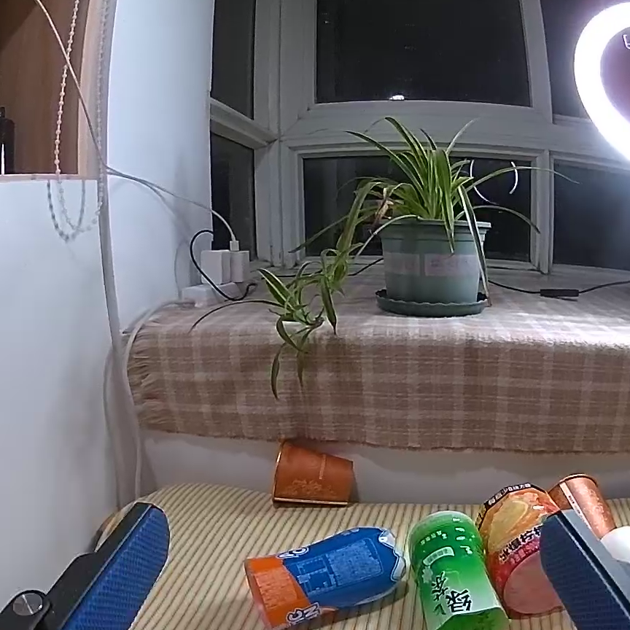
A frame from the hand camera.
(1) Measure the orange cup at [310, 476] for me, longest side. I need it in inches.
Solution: 3.4
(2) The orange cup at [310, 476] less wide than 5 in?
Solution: yes
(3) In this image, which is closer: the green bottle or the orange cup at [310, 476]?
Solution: green bottle
